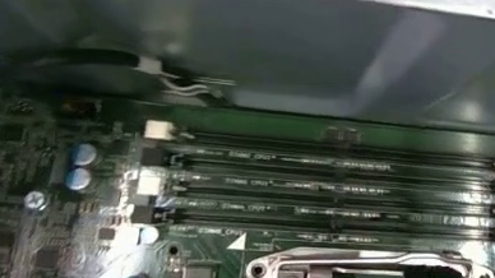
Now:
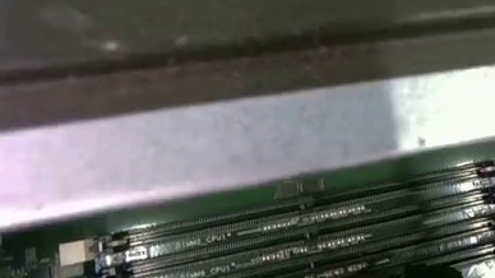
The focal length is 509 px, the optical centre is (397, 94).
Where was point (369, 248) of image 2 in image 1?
[385, 202]
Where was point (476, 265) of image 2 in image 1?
[470, 242]
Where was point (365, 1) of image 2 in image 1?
out of view
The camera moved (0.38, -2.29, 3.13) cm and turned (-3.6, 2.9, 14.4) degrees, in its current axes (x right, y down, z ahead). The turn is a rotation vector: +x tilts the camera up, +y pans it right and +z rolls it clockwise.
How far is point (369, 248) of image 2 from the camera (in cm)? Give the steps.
Match in image 1: (385, 202)
Lens distortion: small
Corrected for the turn = (385, 202) rotated by (3.6, -2.9, -14.4) degrees = (383, 172)
Parallax in y = 172 - 248 = -76 px
Pixels from centre = 172 - 94 = 78 px
Depth = (focal length × move down - pixels from centre × move ahead) / parallax = (509 × (-2.29) - 78 × 3.13) / (-76) = (-1165.61 - 244.14) / (-76) = -1409.75 / (-76) = 18.5 cm
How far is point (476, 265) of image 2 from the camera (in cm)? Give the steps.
Match in image 1: (470, 242)
Lens distortion: small
Corrected for the turn = (470, 242) rotated by (3.6, -2.9, -14.4) degrees = (473, 188)
Parallax in y = 188 - 265 = -77 px
Pixels from centre = 188 - 94 = 94 px
Depth = (focal length × move down - pixels from centre × move ahead) / parallax = (509 × (-2.29) - 94 × 3.13) / (-77) = (-1165.61 - 294.22) / (-77) = -1459.83 / (-77) = 19.0 cm
